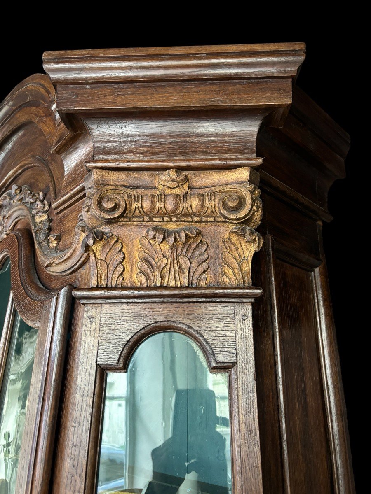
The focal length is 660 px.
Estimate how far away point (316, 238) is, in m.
1.132
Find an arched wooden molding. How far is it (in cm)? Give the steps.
Pixel: (165, 328)
Edges: (102, 365), (233, 363)
Size in pixels = √((233 - 102)² + (365 - 363)²) = 131 px
True size ≈ 17.5 cm
Depth = focal length × true size / size in pixels = 660 × 17.5 / 131 = 88.2 cm
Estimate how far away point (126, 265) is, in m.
0.910
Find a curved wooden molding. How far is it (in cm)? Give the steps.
Pixel: (175, 62)
Edges: (45, 68), (302, 59)
Size in pixels = √((302 - 45)² + (68 - 59)²) = 257 px
True size ≈ 35.7 cm
Depth = focal length × true size / size in pixels = 660 × 35.7 / 257 = 91.7 cm
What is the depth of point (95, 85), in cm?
92.7
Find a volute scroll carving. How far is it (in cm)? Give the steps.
Pixel: (173, 201)
Edges: (84, 203), (259, 201)
Size in pixels = √((259 - 84)² + (203 - 201)²) = 175 px
True size ≈ 24.6 cm
Depth = focal length × true size / size in pixels = 660 × 24.6 / 175 = 92.8 cm
